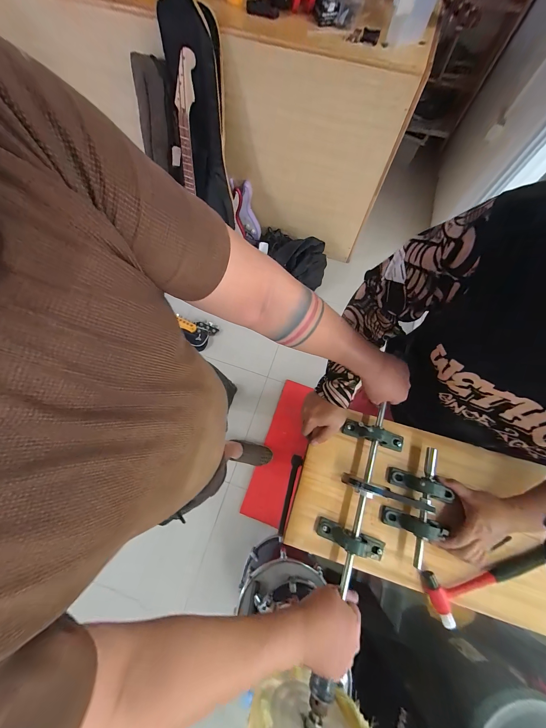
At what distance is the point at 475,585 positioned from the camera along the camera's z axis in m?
0.464

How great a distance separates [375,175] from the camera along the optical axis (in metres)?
1.202

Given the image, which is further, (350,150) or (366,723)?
(350,150)

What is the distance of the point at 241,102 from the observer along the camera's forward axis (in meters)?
1.113

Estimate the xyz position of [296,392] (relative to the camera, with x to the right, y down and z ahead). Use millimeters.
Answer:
(134, 161, 1458)

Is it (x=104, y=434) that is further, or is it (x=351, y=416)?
(x=351, y=416)

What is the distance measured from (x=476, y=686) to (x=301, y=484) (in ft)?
2.704

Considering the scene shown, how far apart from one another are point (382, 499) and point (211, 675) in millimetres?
372

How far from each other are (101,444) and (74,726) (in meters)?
0.208

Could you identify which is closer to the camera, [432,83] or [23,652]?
[23,652]

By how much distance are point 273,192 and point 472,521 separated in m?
1.624

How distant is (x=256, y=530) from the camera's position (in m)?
1.266

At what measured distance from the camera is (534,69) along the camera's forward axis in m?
1.328

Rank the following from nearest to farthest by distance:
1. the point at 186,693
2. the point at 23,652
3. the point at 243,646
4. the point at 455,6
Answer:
the point at 23,652
the point at 186,693
the point at 243,646
the point at 455,6

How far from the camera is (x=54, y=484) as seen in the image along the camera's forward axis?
0.602ft

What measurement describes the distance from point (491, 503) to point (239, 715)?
158.0 centimetres

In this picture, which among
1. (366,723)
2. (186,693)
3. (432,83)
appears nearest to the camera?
(186,693)

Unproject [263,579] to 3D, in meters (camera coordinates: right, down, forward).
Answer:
(-0.037, 0.805, 0.971)

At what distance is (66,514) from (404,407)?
729mm

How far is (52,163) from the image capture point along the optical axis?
0.153 meters

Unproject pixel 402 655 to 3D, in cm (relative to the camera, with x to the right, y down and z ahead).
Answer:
(39.7, 89.3, 79.8)

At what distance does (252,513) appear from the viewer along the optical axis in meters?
1.306

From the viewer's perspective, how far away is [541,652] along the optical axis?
3.076 ft
